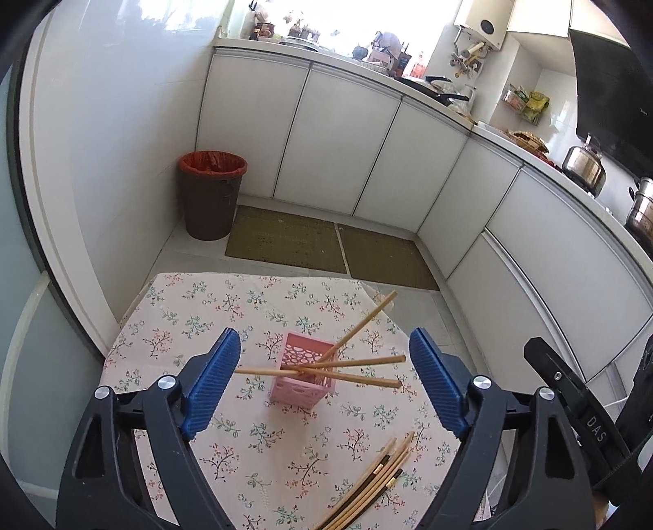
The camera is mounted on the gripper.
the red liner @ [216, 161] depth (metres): 0.899
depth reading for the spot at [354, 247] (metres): 1.203
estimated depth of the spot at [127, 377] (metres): 0.268
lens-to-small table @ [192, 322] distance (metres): 0.387
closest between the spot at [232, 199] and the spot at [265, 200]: spot at [232, 199]
